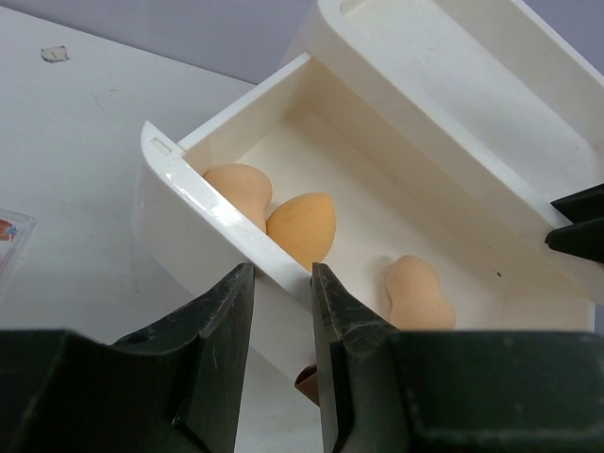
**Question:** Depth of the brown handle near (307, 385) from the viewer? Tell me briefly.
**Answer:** It's roughly 17.2cm from the lens.

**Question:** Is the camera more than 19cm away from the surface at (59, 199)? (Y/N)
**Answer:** Y

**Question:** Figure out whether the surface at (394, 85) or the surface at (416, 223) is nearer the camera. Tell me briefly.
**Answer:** The surface at (394, 85).

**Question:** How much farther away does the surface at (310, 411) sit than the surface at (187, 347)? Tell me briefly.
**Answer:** Something like 28.7cm.

